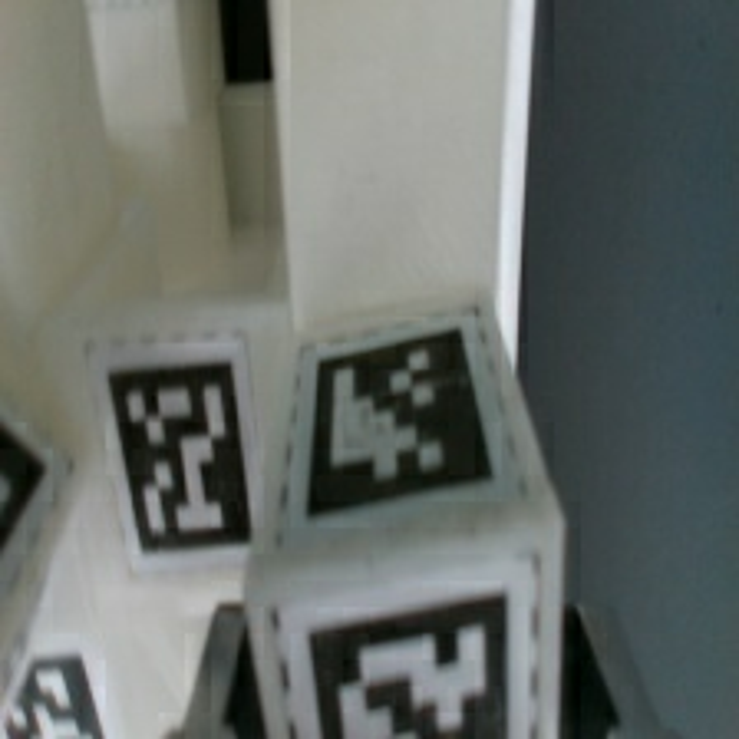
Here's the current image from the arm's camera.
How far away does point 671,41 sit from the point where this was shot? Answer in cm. around 16.2 cm
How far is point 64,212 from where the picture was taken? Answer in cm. around 8.9 cm
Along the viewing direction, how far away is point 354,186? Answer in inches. around 2.9 in
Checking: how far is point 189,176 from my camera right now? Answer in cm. around 14.8 cm
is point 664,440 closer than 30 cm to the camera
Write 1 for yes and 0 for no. 1
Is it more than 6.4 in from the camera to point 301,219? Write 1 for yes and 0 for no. 0
